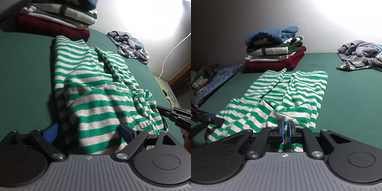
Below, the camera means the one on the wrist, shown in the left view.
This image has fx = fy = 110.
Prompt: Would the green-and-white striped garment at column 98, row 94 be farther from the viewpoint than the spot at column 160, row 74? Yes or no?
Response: no

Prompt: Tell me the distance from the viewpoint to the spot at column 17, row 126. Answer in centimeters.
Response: 12.3 centimeters

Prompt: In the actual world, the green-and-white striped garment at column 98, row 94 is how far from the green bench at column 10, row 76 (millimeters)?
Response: 166 millimeters

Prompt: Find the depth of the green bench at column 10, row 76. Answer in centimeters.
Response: 15.7 centimeters

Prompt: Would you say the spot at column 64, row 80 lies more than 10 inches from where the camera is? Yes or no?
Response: no

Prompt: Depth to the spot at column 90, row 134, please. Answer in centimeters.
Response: 13.1 centimeters

